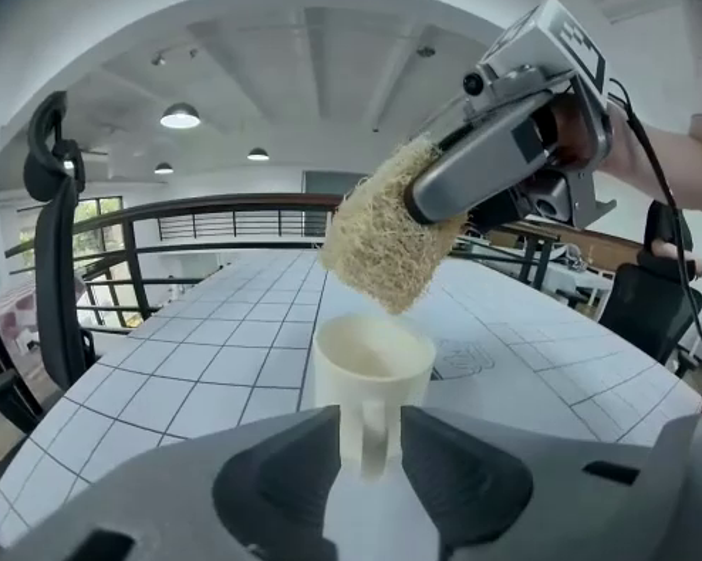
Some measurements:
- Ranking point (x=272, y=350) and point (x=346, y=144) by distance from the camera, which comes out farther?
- point (x=346, y=144)
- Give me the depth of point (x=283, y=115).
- 516 cm
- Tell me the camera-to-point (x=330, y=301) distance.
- 42 cm
